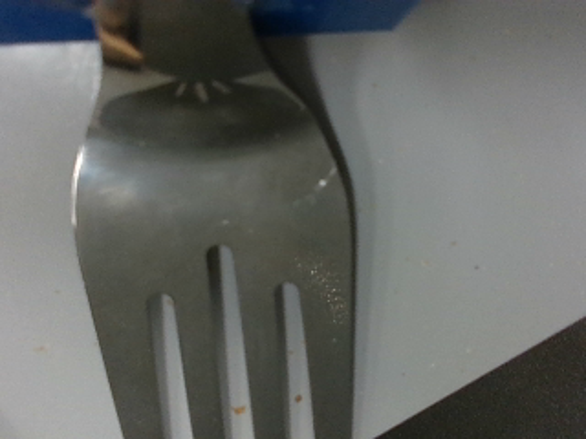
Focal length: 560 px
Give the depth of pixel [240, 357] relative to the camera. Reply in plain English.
About 9.4 centimetres from the camera.
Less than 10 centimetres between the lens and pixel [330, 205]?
yes
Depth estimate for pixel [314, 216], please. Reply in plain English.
I'd estimate 8.4 centimetres.
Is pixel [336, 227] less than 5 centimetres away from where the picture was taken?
no
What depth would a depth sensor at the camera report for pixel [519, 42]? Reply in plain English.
Roughly 8.6 centimetres.
